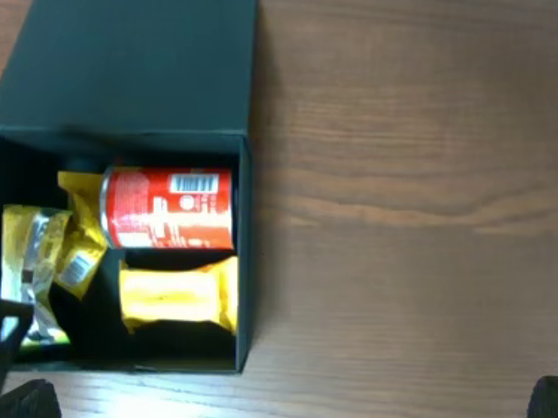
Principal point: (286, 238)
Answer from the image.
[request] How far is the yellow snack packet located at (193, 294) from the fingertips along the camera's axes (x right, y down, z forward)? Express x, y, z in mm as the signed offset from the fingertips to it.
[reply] (-77, 12, 306)
